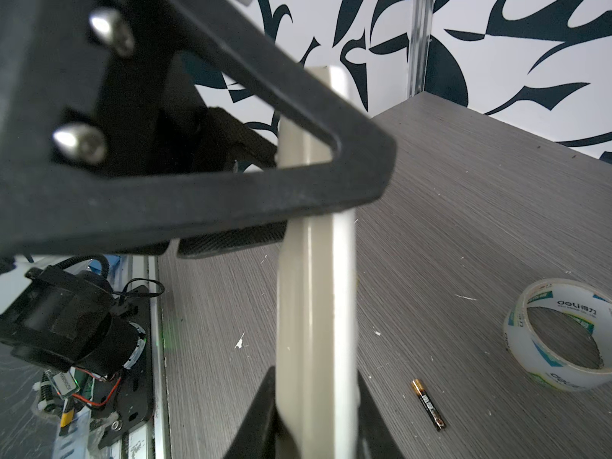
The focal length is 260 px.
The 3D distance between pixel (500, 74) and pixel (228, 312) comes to 66 cm.
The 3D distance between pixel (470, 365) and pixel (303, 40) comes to 60 cm.
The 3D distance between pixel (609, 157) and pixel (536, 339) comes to 40 cm.
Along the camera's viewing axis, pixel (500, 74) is 51 cm out.
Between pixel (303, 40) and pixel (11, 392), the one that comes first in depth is pixel (11, 392).
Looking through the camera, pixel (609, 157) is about 41 cm away.
